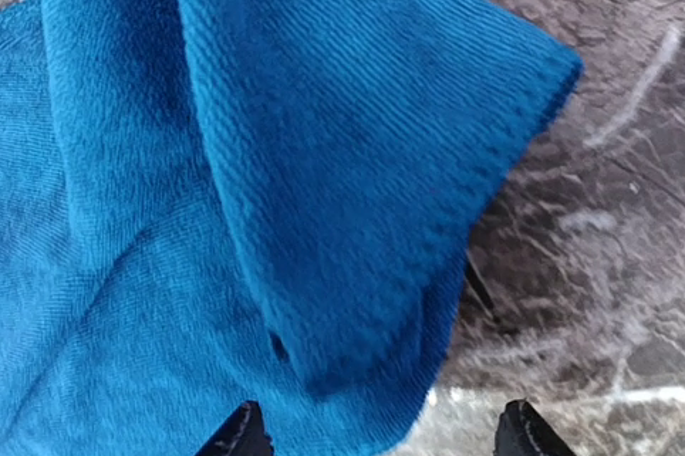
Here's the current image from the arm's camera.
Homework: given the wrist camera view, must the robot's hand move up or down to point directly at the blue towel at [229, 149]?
up
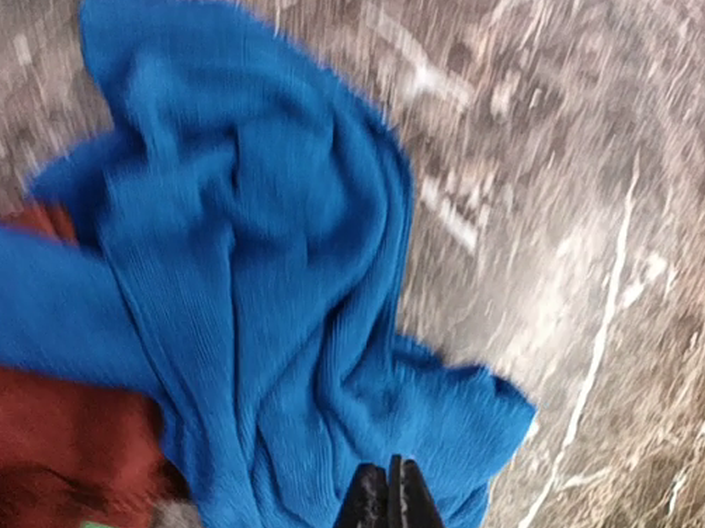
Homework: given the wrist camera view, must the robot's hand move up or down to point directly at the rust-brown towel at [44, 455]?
down
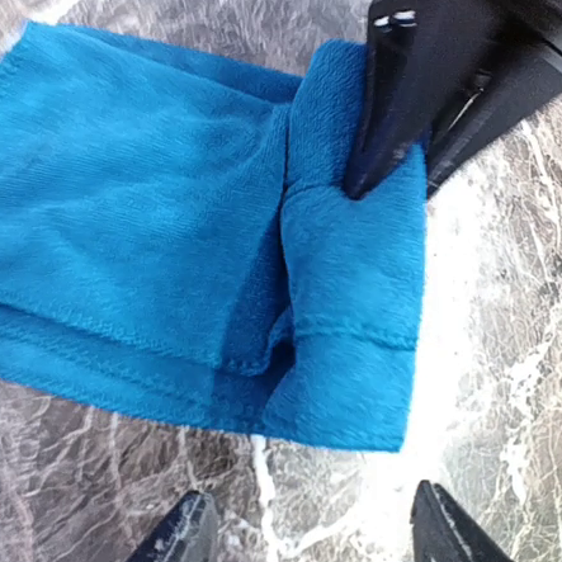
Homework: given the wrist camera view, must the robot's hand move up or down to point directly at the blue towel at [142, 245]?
up
